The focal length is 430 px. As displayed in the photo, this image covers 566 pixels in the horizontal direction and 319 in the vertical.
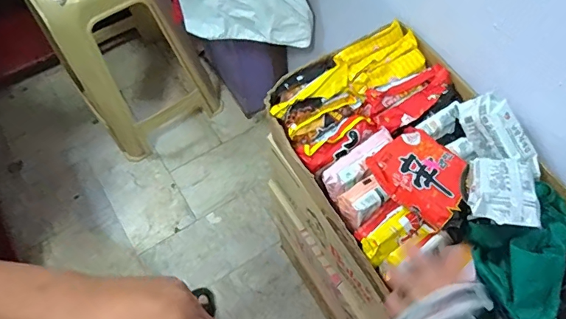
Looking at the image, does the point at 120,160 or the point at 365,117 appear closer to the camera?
the point at 365,117

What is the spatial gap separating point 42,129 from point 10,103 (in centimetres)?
24.8

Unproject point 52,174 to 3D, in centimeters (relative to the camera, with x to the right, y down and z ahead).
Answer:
(-73.1, 4.8, 147.1)

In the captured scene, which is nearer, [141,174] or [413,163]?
[413,163]

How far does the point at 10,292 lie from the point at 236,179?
1108 mm

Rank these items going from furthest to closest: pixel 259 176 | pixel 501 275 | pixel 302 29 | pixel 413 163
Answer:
pixel 259 176 > pixel 302 29 > pixel 413 163 > pixel 501 275

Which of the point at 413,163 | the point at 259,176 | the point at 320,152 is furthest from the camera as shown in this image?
the point at 259,176

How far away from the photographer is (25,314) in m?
0.29

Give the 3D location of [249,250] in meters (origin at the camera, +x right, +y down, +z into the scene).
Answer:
(-0.094, 0.271, 1.305)

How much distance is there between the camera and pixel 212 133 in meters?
1.51

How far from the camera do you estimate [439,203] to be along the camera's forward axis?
550 millimetres

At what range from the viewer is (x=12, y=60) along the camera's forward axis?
4.741 ft

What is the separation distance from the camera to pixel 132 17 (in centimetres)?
151.9

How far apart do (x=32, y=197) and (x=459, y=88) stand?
133.8 cm

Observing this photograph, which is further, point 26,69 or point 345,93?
point 26,69

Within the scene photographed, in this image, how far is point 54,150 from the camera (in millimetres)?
1483

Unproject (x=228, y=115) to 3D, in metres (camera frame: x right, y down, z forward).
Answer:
(-0.182, -0.153, 1.530)

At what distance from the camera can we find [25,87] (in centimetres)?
161.4

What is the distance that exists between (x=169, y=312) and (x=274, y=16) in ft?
2.67

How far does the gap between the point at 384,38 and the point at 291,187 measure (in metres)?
0.33

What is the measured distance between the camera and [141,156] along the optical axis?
4.757 ft

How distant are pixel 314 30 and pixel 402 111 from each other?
1.433 feet

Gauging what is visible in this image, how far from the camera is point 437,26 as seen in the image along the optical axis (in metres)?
0.79
